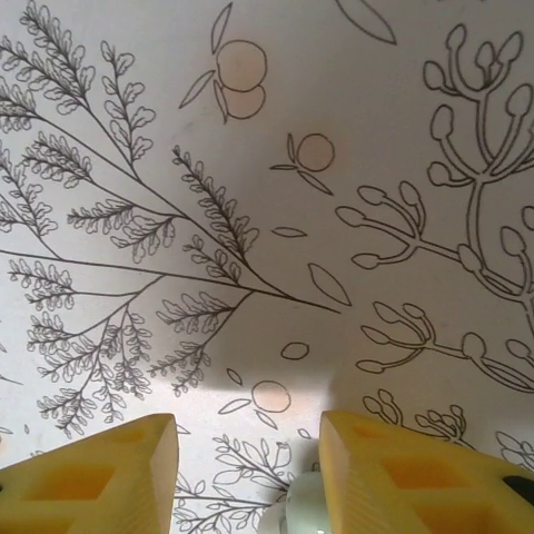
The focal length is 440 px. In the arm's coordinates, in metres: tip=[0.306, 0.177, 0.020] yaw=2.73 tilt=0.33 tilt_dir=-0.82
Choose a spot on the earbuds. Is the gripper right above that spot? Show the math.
Earbuds: pixel (303, 510)
Going straight down, the gripper lands at: (259, 408)
Error right in the picture ≈ 0.011 m
Error up in the picture ≈ -0.021 m
Picture right, in the arm's axes = (cos(yaw), sin(yaw)) = (cos(2.73), sin(2.73)) = (-0.916, 0.400)
Picture up, in the arm's axes = (-sin(yaw), cos(yaw)) = (-0.400, -0.916)
Move = error right × picture right + error up × picture up = 0.011 × (-0.916, 0.400) + (-0.021) × (-0.400, -0.916) = (-0.002, 0.024) m
Goal = tip + move = (0.306, 0.177) + (-0.002, 0.024) = (0.304, 0.201) m
Distance to move = √((-0.002)² + 0.024²) = 0.024 m
Lined up (within 0.02 m)? 0.024 ≥ 0.02, so no
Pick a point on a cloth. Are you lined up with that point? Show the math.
Cloth: pixel (218, 167)
Going straight down, the gripper lands at: (259, 408)
Error right in the picture ≈ -0.008 m
Error up in the picture ≈ 0.055 m
Picture right, in the arm's axes = (cos(yaw), sin(yaw)) = (cos(2.73), sin(2.73)) = (-0.916, 0.400)
Picture up, in the arm's axes = (-sin(yaw), cos(yaw)) = (-0.400, -0.916)
Move = error right × picture right + error up × picture up = -0.008 × (-0.916, 0.400) + 0.055 × (-0.400, -0.916) = (-0.015, -0.054) m
Goal = tip + move = (0.306, 0.177) + (-0.015, -0.054) = (0.291, 0.123) m
Distance to move = √((-0.015)² + (-0.054)²) = 0.056 m
Lined up (within 0.02 m)? 0.056 ≥ 0.02, so no
